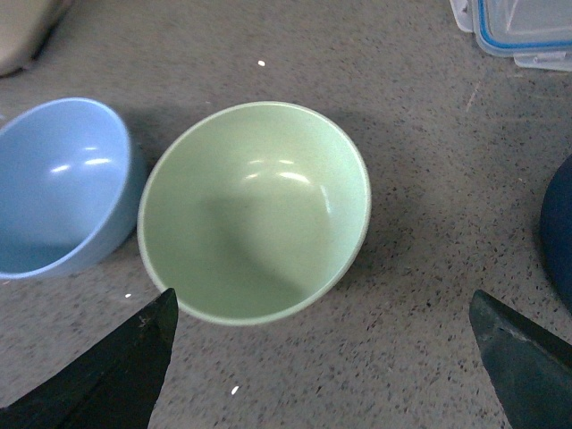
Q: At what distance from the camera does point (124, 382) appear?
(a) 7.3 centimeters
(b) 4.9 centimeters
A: a
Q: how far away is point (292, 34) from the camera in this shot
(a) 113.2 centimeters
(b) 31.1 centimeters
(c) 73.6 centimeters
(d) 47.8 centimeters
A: b
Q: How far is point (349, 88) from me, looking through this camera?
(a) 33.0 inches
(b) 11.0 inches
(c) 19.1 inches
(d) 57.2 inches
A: b
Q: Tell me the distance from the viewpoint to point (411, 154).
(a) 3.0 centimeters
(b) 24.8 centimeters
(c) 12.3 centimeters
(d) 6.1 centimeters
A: b
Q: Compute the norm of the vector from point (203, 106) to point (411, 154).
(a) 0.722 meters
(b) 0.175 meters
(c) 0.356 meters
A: b
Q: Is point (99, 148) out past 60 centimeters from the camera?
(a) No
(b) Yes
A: a
